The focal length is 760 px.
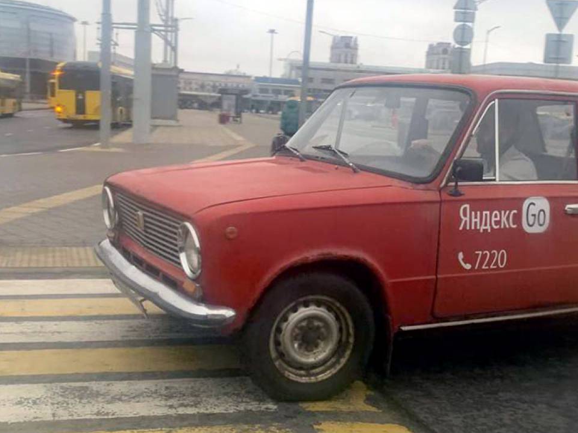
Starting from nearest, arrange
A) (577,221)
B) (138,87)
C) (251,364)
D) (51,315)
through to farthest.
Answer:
1. (251,364)
2. (577,221)
3. (51,315)
4. (138,87)

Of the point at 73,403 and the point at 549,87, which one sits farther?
the point at 549,87

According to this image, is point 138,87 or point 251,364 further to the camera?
point 138,87

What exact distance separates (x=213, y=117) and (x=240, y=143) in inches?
1257

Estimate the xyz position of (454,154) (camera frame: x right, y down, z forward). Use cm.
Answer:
(94, -35, 428)

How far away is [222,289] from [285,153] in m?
1.86

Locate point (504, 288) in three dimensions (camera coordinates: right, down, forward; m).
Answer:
(1.25, 0.42, 4.38)

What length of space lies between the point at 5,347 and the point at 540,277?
10.7 ft

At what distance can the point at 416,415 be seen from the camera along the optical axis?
13.1ft

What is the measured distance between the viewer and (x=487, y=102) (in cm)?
443

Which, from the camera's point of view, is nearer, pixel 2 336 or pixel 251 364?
pixel 251 364

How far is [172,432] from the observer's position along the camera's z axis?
3.64 metres

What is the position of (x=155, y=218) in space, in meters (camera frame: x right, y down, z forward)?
(-0.73, 0.01, 4.17)

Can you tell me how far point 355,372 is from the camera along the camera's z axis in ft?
13.5

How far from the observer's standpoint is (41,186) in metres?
11.9

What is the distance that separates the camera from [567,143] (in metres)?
4.76

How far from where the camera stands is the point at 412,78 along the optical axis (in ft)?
16.3

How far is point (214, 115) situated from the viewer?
196 ft

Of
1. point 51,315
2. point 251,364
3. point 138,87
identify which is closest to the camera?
point 251,364

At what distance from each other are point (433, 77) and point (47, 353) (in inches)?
116

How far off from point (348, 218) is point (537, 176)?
1413 mm

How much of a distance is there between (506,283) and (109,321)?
2.72 metres

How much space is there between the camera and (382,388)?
4388mm
